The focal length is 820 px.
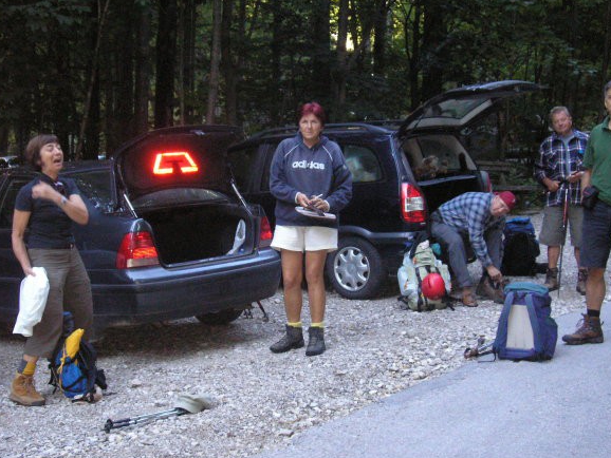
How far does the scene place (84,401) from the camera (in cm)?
564

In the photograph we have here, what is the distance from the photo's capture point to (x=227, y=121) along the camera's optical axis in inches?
722

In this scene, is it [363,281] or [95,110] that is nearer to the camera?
[363,281]

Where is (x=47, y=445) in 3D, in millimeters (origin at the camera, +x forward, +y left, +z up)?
(4794, 1507, -1267)

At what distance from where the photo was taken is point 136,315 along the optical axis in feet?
20.7

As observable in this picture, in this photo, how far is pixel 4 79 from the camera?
1312cm

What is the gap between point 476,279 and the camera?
990 centimetres

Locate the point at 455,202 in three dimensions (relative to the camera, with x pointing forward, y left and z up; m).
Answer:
(8.68, -1.59, 0.29)

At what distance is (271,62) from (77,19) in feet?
26.1

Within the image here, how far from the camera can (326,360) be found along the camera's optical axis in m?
6.45

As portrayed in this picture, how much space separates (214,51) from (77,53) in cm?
238

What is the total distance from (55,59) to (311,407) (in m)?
10.6

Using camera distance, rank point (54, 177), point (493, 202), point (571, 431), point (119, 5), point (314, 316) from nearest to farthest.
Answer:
point (571, 431) → point (54, 177) → point (314, 316) → point (493, 202) → point (119, 5)

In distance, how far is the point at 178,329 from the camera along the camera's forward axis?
7.91 metres

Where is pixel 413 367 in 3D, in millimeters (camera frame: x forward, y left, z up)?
(6197, -821, -1054)

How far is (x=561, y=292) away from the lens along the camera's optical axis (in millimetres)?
8993

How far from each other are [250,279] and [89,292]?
149 cm

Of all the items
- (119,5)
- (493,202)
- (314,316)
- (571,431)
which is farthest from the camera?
(119,5)

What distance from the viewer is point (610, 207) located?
622 centimetres

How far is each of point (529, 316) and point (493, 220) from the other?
2.63 meters

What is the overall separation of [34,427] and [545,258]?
333 inches

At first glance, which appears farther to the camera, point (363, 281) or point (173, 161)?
point (363, 281)
